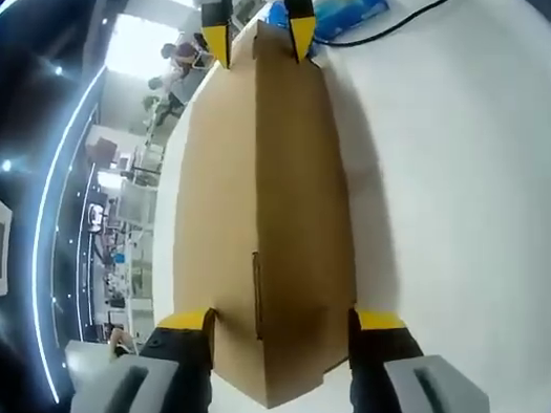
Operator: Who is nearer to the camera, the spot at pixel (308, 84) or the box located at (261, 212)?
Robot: the box located at (261, 212)
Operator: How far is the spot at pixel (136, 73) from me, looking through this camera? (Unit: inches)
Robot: around 139 in
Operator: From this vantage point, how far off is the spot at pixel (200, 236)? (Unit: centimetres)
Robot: around 15 cm
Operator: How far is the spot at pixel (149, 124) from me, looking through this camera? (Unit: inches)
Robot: around 129 in
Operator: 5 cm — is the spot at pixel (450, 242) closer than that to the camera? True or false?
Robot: false
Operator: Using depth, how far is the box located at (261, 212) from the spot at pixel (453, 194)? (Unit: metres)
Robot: around 0.12 m
